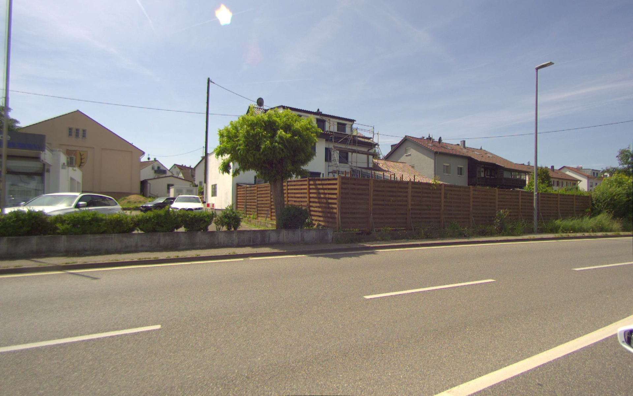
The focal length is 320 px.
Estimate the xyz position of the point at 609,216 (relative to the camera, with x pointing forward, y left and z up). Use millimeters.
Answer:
(20191, -18052, -964)

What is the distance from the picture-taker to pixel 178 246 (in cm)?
885

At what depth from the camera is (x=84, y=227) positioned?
7959mm

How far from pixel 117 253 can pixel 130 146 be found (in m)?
47.9

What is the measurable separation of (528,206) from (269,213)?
1340 cm

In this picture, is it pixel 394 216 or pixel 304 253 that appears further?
pixel 394 216

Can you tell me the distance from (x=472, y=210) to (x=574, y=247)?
420 cm

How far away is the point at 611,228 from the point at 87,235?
22397 millimetres

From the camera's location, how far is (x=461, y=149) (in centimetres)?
4348

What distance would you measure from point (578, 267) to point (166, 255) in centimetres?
971

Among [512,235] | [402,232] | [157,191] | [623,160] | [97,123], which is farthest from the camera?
[157,191]

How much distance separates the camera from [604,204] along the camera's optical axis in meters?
19.6

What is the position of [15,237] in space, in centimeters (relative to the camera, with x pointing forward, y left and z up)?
(729, 682, -80)

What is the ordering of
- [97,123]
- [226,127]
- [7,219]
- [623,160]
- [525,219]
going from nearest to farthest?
[7,219] < [226,127] < [525,219] < [623,160] < [97,123]

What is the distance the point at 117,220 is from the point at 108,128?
4714 cm

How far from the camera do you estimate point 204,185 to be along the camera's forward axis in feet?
87.0

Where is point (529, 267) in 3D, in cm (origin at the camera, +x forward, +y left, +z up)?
(746, -484, -149)

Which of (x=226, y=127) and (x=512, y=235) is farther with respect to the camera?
(x=512, y=235)

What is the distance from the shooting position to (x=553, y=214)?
1810 centimetres

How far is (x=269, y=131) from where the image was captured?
10093 mm

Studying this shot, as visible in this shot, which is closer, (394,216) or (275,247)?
(275,247)

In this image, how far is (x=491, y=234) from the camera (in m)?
13.7

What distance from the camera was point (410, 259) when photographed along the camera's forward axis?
810cm
